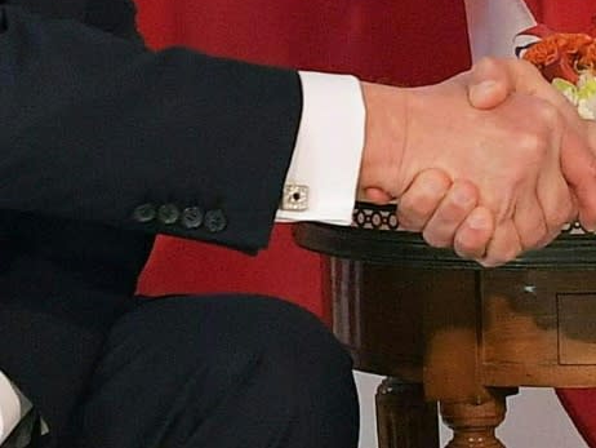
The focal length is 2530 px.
How long is the white shirt cuff at (x=325, y=151) in reality (meters)?
0.10 meters
